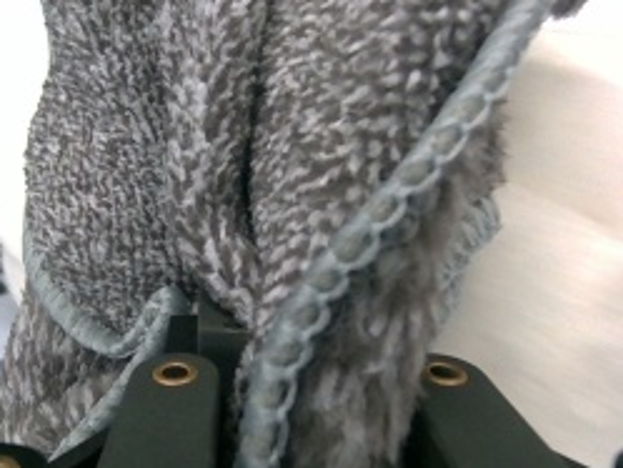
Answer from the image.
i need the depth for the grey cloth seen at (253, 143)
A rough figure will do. 3 in, roughly.
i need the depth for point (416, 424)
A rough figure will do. 3 in, roughly.
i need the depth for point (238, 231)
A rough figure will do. 3 in, roughly.
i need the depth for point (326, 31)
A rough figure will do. 3 in, roughly.
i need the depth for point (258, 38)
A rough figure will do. 3 in, roughly.
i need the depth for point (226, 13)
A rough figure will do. 3 in, roughly.
